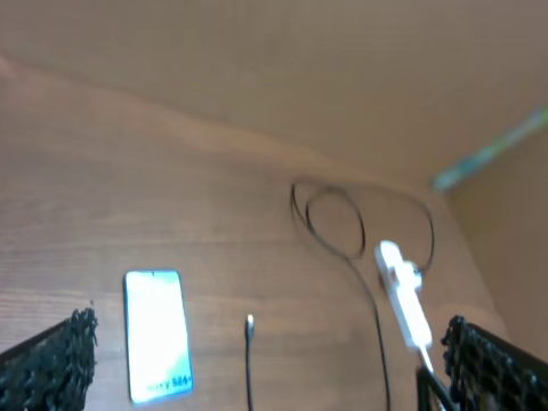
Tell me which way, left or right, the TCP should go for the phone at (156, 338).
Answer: Left.
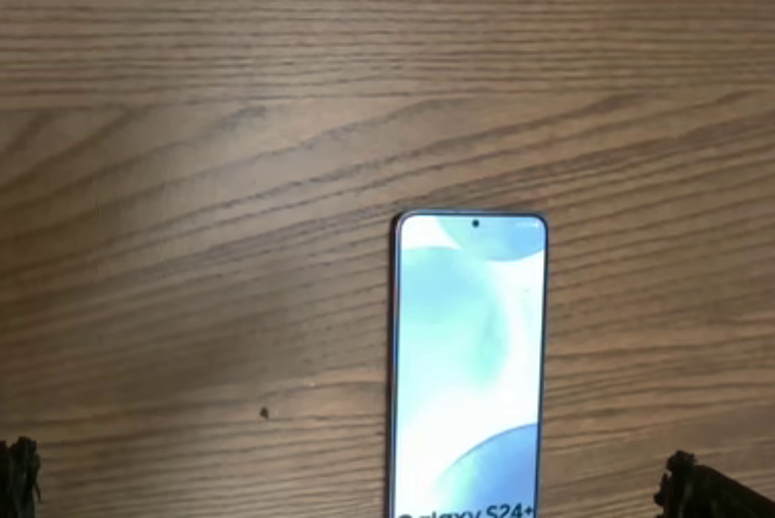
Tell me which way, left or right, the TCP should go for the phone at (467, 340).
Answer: Right.
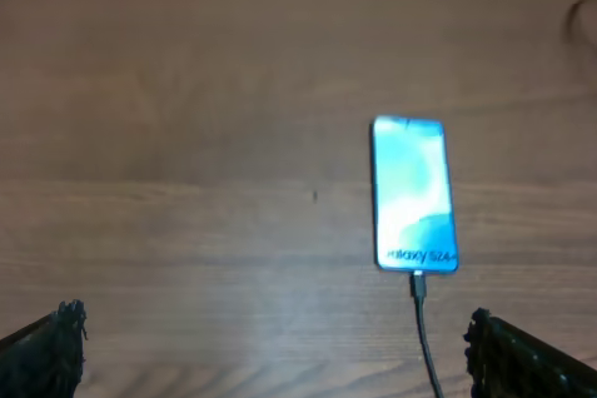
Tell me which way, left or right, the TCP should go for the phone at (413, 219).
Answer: Right.
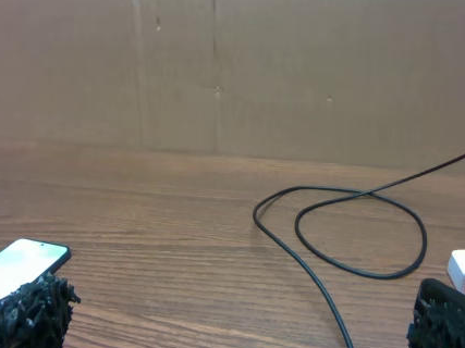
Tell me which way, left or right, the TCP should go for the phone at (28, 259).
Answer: Left.
